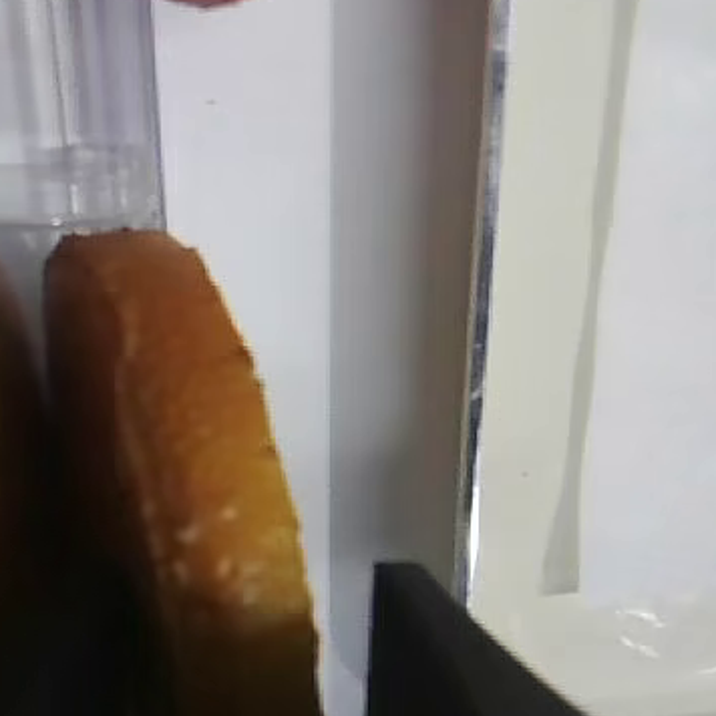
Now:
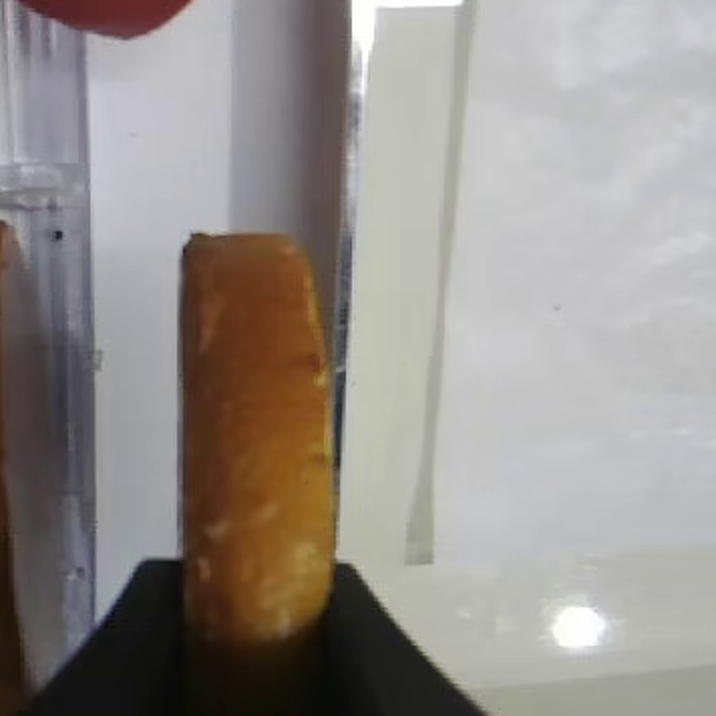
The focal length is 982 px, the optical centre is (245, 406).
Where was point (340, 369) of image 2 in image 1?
[476, 392]
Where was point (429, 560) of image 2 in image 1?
[573, 588]
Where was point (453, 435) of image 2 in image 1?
[605, 449]
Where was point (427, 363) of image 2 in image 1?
[576, 366]
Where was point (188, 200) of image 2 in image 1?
[283, 181]
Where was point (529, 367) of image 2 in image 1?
[704, 366]
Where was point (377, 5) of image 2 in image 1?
out of view
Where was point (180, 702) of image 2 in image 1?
on the gripper
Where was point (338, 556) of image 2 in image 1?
[462, 589]
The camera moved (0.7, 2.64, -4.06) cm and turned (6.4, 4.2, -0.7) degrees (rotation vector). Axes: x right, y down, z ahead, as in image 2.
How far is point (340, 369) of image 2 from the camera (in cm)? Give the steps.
In image 1: (476, 392)
Lens distortion: small
Corrected for the turn = (476, 392) rotated by (-6.4, -4.2, 0.7) degrees = (402, 504)
Disparity in y = 504 - 369 = 135 px
Pixels from centre = 504 - 406 = 98 px
Depth = (focal length × move down - pixels from centre × move ahead) / disparity = (982 × 2.64 - 98 × (-4.06)) / 135 = (2592.48 - (-397.88)) / 135 = 2990.36 / 135 = 22.2 cm
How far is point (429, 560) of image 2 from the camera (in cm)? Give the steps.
In image 1: (573, 588)
Lens distortion: small
Corrected for the turn = (573, 588) rotated by (-6.4, -4.2, 0.7) degrees = (500, 703)
Disparity in y = 703 - 560 = 143 px
Pixels from centre = 703 - 406 = 297 px
Depth = (focal length × move down - pixels from centre × move ahead) / disparity = (982 × 2.64 - 297 × (-4.06)) / 143 = (2592.48 - (-1205.82)) / 143 = 3798.3 / 143 = 26.6 cm
